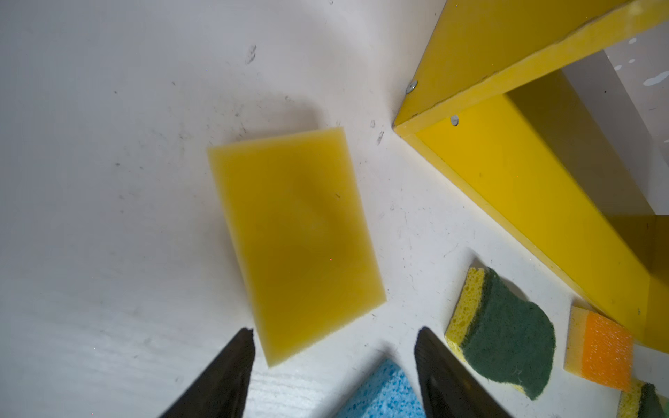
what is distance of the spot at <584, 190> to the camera approximately 28.4 centimeters
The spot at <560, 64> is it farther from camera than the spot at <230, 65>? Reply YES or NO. NO
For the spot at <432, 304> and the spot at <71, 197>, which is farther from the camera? the spot at <432, 304>
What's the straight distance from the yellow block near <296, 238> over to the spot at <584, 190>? approximately 36.5 centimeters
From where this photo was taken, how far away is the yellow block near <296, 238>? approximately 11.6 centimeters
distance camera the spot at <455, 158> approximately 19.3 centimeters
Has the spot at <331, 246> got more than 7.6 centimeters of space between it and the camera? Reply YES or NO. YES
